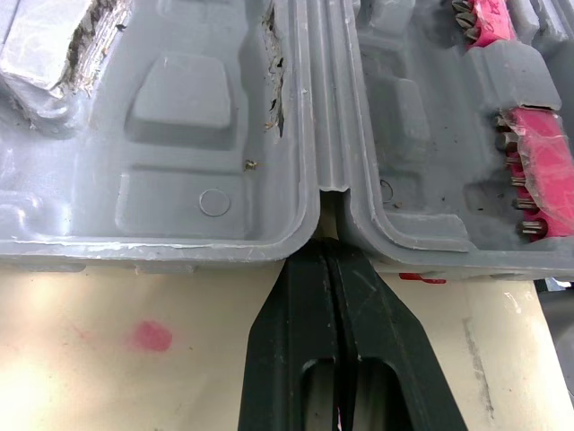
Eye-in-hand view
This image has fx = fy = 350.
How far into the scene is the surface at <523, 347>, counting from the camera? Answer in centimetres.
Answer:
roughly 11.3 cm
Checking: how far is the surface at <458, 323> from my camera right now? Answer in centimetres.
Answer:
roughly 10.8 cm
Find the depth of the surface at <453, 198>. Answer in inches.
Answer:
roughly 4.6 in
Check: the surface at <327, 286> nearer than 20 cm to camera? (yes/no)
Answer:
yes
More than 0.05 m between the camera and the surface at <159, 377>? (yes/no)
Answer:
yes
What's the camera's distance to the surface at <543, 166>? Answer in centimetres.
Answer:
roughly 11.6 cm
